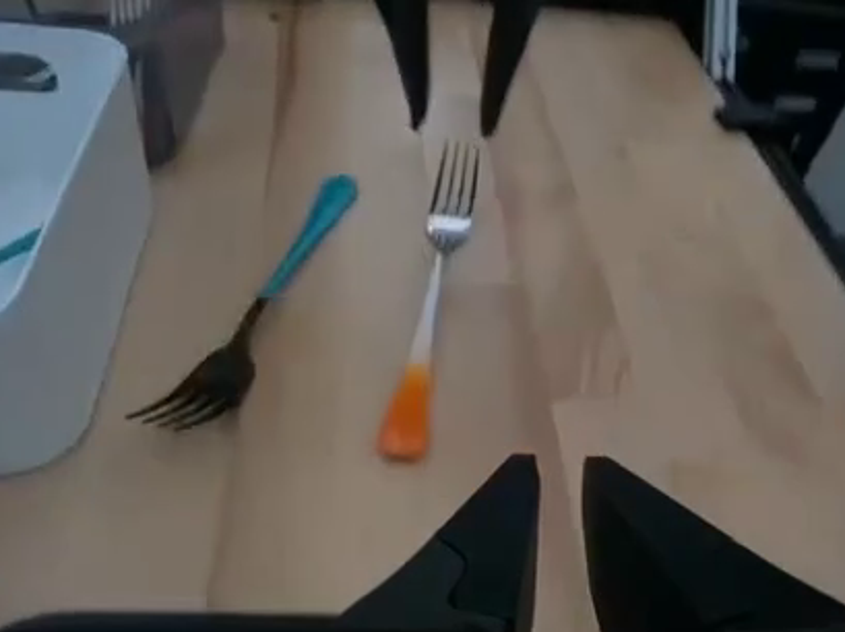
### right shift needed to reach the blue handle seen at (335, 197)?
No

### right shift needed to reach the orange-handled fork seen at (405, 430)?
No

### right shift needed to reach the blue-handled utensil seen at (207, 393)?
No

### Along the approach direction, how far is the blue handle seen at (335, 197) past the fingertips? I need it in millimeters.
Roughly 295 mm

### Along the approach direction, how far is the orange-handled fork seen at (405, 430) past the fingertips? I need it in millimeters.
Roughly 165 mm

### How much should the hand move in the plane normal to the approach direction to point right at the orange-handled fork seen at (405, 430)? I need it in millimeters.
55 mm to the left; 63 mm down

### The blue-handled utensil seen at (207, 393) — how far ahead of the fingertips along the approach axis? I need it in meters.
Roughly 0.168 m

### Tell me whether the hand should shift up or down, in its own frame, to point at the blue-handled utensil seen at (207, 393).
Down

